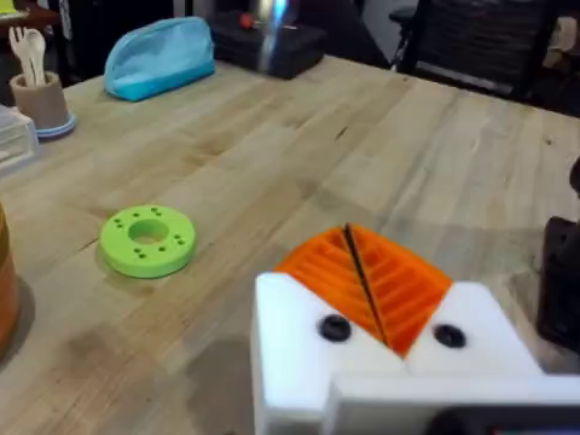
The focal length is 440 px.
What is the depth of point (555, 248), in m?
0.455
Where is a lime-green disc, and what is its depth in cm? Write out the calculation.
Pixel: (148, 233)
Endpoints: (99, 241), (195, 241)
Apparent span = 195 - 99 = 96 px
Physical span ≈ 8.7 cm
Depth = focal length * physical span / apparent span = 440 * 8.7 / 96 = 39.9 cm
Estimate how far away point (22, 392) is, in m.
0.300
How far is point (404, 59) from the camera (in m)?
1.762
